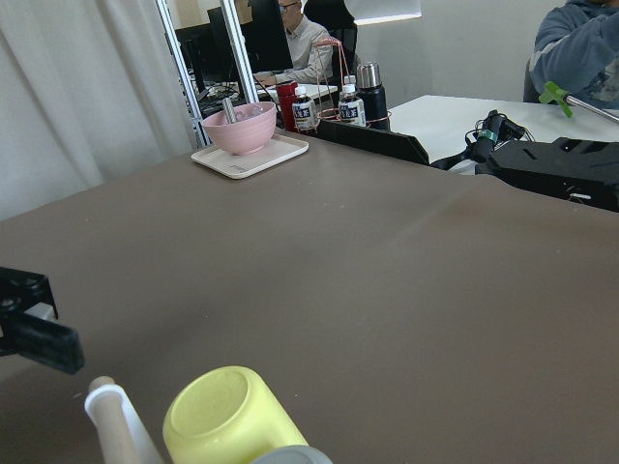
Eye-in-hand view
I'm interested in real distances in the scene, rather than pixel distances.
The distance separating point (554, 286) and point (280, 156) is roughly 28.8in.
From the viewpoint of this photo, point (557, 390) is 15.0in away.
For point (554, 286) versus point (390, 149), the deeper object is point (390, 149).
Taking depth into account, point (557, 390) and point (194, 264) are 20.5in apart.
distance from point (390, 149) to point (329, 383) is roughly 23.9in
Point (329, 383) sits 17.3in from the camera.
